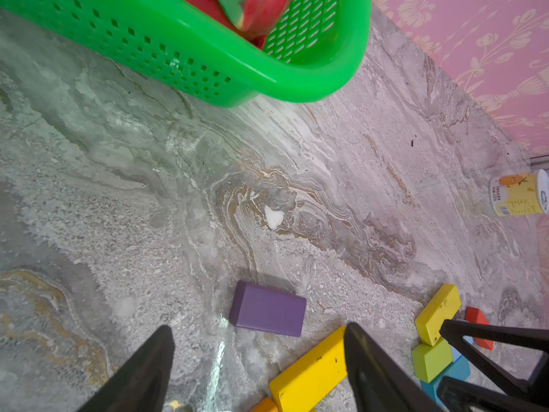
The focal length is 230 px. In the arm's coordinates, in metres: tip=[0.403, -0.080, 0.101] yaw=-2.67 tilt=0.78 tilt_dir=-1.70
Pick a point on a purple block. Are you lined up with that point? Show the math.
Purple block: pixel (267, 309)
Spot straight below the gripper: (200, 293)
Offset right in the image ~ 0.050 m
Offset up in the image ~ -0.013 m
Image right, in the arm's axes = (cos(yaw), sin(yaw)) = (cos(-2.67), sin(-2.67)) = (-0.891, -0.454)
Image up, in the arm's axes = (-sin(yaw), cos(yaw)) = (0.454, -0.891)
Move = offset right * image right + offset up * image up = 0.050 * (-0.891, -0.454) + (-0.013) * (0.454, -0.891) = (-0.050, -0.011) m
Goal = tip + move = (0.403, -0.080) + (-0.050, -0.011) = (0.353, -0.091) m
Length of the move = sqrt((-0.050)**2 + (-0.011)**2) = 0.051 m
Lined up (within 0.02 m)? 0.051 >= 0.02, so no
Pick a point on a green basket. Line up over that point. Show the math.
Green basket: pixel (288, 85)
Spot straight below the gripper: (200, 293)
Offset right in the image ~ 0.010 m
Offset up in the image ~ 0.101 m
Image right, in the arm's axes = (cos(yaw), sin(yaw)) = (cos(-2.67), sin(-2.67)) = (-0.891, -0.454)
Image up, in the arm's axes = (-sin(yaw), cos(yaw)) = (0.454, -0.891)
Move = offset right * image right + offset up * image up = 0.010 * (-0.891, -0.454) + 0.101 * (0.454, -0.891) = (0.037, -0.095) m
Goal = tip + move = (0.403, -0.080) + (0.037, -0.095) = (0.440, -0.175) m
Length of the move = sqrt(0.037**2 + (-0.095)**2) = 0.102 m
Lined up to begin with (within 0.02 m)? 0.102 >= 0.02, so no
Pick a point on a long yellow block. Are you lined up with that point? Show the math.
Long yellow block: pixel (310, 376)
Spot straight below the gripper: (200, 293)
Offset right in the image ~ 0.090 m
Offset up in the image ~ -0.067 m
Image right, in the arm's axes = (cos(yaw), sin(yaw)) = (cos(-2.67), sin(-2.67)) = (-0.891, -0.454)
Image up, in the arm's axes = (-sin(yaw), cos(yaw)) = (0.454, -0.891)
Move = offset right * image right + offset up * image up = 0.090 * (-0.891, -0.454) + (-0.067) * (0.454, -0.891) = (-0.111, 0.019) m
Goal = tip + move = (0.403, -0.080) + (-0.111, 0.019) = (0.292, -0.061) m
Length of the move = sqrt((-0.111)**2 + 0.019**2) = 0.113 m
Lined up (within 0.02 m)? 0.113 >= 0.02, so no
